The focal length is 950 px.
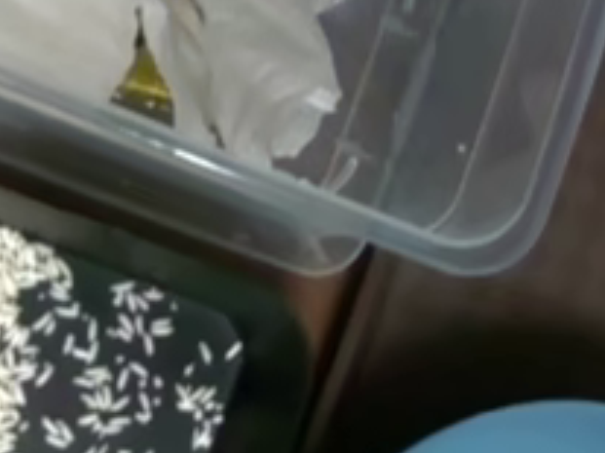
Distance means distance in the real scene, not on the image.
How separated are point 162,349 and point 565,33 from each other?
150 mm

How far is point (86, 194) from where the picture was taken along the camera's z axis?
0.287m

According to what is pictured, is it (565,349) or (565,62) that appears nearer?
(565,62)

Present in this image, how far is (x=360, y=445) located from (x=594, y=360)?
9.4 centimetres

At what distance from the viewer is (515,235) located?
21.7 centimetres

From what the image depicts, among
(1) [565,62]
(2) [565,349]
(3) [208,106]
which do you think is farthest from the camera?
(2) [565,349]

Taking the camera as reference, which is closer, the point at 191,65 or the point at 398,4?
the point at 191,65

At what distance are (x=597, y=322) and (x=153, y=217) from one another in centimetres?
16.5

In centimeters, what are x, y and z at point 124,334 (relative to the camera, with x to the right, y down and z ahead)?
(-5.4, 3.3, 29.0)

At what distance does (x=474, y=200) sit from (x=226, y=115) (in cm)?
7.2

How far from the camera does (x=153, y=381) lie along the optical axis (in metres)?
0.292

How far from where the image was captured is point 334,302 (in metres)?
0.313

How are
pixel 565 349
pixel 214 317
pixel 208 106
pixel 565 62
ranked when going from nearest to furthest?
pixel 565 62 < pixel 208 106 < pixel 214 317 < pixel 565 349

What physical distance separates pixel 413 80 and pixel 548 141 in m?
0.099

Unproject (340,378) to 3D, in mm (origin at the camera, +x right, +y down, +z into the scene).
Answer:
(12, 49, 312)

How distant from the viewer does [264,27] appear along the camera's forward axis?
0.849 feet

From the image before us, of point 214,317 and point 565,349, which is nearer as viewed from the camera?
point 214,317

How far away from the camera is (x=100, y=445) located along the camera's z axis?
0.287 metres

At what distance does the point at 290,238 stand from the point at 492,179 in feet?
0.291

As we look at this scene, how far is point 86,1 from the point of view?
23.0cm

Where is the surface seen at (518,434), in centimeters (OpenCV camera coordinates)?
(6.8, 6.5, 30.0)

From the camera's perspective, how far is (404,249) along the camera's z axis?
21.4 centimetres

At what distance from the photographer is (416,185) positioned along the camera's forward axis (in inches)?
11.02
